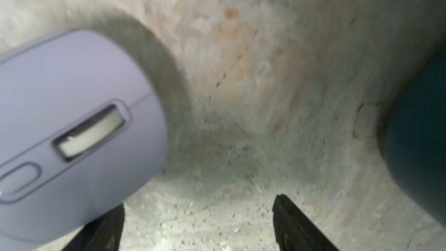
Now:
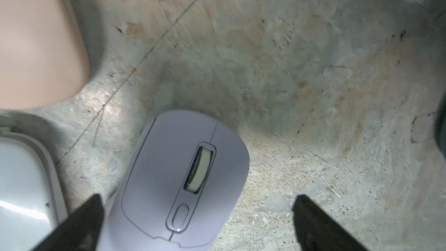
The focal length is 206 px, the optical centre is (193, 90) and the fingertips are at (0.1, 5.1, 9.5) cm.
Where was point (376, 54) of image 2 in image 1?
[329, 0]
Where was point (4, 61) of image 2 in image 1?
out of view
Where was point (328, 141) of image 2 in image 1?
[255, 109]
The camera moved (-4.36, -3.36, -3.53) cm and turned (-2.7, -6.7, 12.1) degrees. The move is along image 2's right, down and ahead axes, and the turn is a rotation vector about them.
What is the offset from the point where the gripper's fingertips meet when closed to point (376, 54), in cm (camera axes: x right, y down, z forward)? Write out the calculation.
Same point in image 1: (329, 0)
Lens distortion: small
With the camera's turn undone = (329, 0) rotated by (2.7, 6.7, -12.1) degrees = (344, -53)
Shift in y = -53 - 54 = -107 px
Pixels from centre = -53 - 90 = -143 px
Depth = (focal length * move down - pixels from centre * move ahead) / shift = (206 * (-3.36) - (-143) * (-3.53)) / (-107) = (-692.16 - 504.79) / (-107) = -1196.95 / (-107) = 11.2 cm
Right of the camera = (x - centre x) * depth / focal length = (376 - 193) * 11.2 / 206 = 9.9 cm
Down from the camera = (y - centre y) * depth / focal length = (54 - 90) * 11.2 / 206 = -2.0 cm
From the fingertips = (right, down, depth) - fingertips = (9.9, -2.0, 11.2) - (0.1, 5.1, 9.5) = (9.8, -7.1, 1.7) cm
Would closing now pinch that exact spot? no
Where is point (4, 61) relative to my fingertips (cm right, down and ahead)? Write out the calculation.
Same point in image 1: out of view, so can't triangulate
Depth by eye: about 8.1 cm
Right of the camera = (x - centre x) * depth / focal length = (4 - 193) * 8.1 / 206 = -7.4 cm
Down from the camera = (y - centre y) * depth / focal length = (61 - 90) * 8.1 / 206 = -1.1 cm
From the fingertips = (right, down, depth) - fingertips = (-7.4, -1.1, 8.1) - (0.1, 5.1, 9.5) = (-7.5, -6.2, -1.4) cm
Would closing now pinch that exact spot? no
